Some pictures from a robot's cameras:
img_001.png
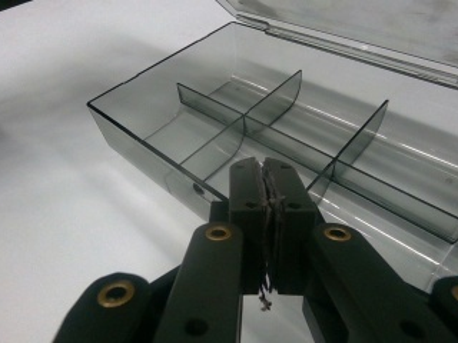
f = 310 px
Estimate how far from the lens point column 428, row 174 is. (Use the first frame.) 17.0 cm
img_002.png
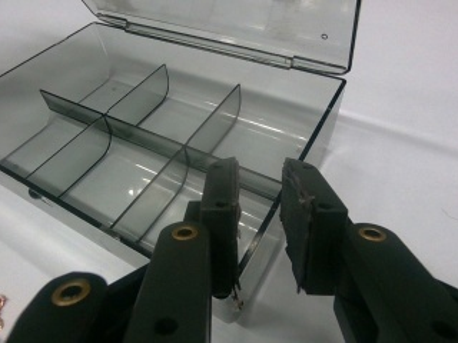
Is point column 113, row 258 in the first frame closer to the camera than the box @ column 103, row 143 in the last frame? Yes
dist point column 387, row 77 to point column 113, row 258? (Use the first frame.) 17.5 cm
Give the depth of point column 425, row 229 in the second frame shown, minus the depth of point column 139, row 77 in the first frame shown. -3.6 cm
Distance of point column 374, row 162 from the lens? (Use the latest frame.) 17.9 cm
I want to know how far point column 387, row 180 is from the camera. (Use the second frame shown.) 17.0 cm
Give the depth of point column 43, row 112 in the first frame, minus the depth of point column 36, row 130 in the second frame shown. 4.0 cm
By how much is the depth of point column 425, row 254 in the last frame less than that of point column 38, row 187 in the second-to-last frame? 5.2 cm
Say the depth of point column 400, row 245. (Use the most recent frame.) 6.5 cm
